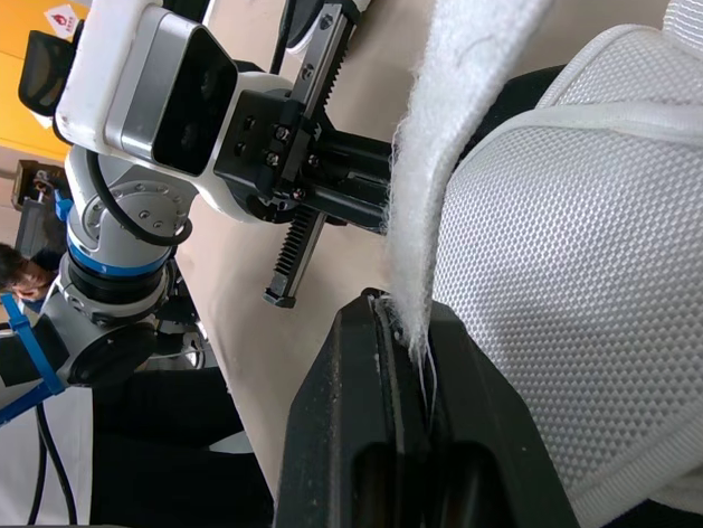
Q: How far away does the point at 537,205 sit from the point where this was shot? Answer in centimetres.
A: 10.5 cm
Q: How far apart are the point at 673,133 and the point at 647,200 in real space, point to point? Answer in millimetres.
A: 15 mm
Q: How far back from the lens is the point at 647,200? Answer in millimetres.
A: 87 mm
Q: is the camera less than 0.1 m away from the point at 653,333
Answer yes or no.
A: Yes
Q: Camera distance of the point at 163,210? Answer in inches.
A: 9.3 in
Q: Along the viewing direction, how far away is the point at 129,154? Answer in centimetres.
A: 12.9 cm
